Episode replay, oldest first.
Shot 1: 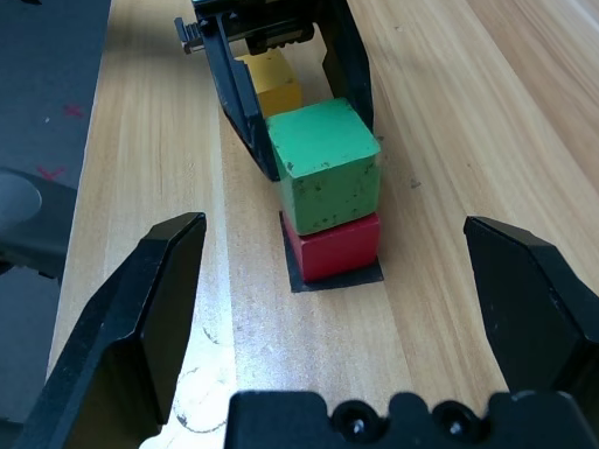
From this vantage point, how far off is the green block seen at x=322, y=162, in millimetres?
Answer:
~187 millimetres.
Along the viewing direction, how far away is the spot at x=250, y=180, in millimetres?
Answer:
~287 millimetres.
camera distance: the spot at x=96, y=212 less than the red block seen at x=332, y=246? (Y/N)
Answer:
N.
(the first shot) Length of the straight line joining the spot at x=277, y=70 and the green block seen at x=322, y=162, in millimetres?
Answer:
~128 millimetres.
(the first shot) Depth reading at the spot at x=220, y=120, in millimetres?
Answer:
~320 millimetres.
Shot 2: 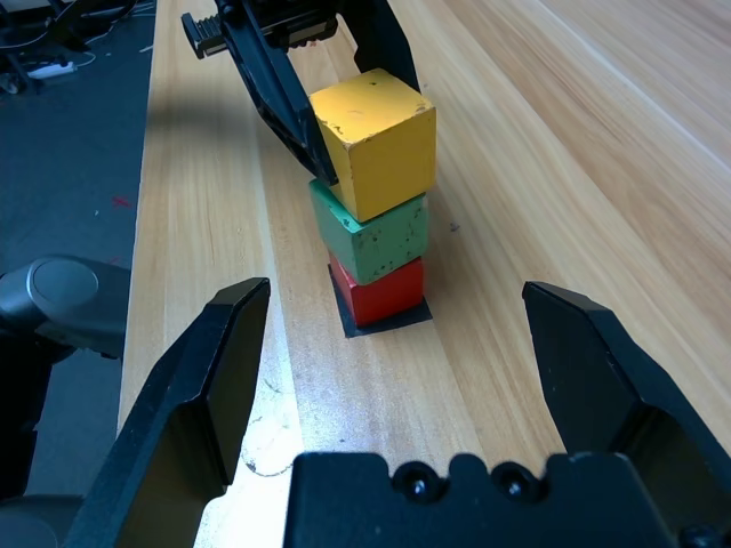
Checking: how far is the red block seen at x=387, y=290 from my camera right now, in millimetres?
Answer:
~231 millimetres.
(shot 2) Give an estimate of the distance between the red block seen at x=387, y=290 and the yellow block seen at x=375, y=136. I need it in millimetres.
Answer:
~89 millimetres.
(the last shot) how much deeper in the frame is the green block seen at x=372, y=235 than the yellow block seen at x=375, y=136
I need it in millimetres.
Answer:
~30 millimetres.
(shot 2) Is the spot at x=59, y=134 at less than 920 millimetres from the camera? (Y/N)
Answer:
N.
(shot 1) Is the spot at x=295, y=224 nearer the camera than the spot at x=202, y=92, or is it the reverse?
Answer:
The spot at x=295, y=224.
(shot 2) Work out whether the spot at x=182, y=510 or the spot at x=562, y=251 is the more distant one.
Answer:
The spot at x=562, y=251.
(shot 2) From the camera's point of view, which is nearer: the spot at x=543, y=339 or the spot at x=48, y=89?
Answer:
The spot at x=543, y=339.
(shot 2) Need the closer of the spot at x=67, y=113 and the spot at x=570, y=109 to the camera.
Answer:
The spot at x=570, y=109.
